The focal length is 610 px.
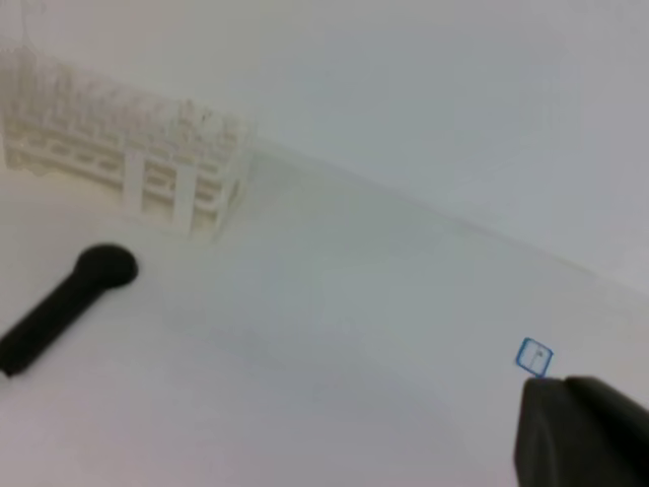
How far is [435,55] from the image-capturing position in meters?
0.544

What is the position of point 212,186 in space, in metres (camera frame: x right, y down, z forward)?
(-0.079, -0.059, 0.482)

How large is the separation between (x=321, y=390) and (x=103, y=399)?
0.467 feet

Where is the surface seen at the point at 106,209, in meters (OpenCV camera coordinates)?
(-0.166, -0.042, 0.497)

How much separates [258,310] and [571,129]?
0.325m

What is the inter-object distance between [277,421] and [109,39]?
0.454 metres

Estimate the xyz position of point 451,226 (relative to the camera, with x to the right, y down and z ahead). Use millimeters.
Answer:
(138, -35, 615)

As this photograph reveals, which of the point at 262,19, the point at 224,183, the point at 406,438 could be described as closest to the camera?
the point at 406,438

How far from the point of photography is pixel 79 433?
35.7 cm

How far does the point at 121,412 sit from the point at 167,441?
3.4 cm

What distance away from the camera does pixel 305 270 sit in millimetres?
510

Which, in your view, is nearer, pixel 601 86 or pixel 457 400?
pixel 457 400

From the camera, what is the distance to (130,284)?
1.463ft

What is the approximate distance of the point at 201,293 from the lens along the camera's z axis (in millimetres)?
459

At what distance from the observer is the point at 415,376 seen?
46.0cm

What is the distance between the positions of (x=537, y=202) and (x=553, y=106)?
0.323 ft

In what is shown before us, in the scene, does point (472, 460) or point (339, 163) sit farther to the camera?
point (339, 163)

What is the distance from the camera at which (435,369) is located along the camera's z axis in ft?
1.544

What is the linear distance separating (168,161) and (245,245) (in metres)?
0.092

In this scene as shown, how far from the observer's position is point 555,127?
0.555 m

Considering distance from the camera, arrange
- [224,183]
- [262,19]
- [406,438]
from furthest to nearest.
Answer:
[262,19] → [224,183] → [406,438]

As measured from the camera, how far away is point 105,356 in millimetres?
398

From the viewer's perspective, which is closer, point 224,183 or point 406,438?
point 406,438
